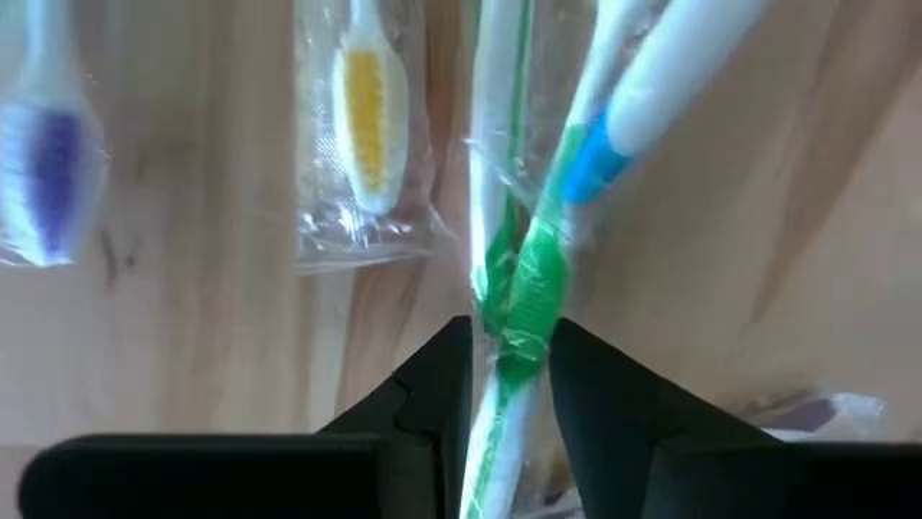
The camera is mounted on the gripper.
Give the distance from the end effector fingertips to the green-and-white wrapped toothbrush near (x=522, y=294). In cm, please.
1.2 cm
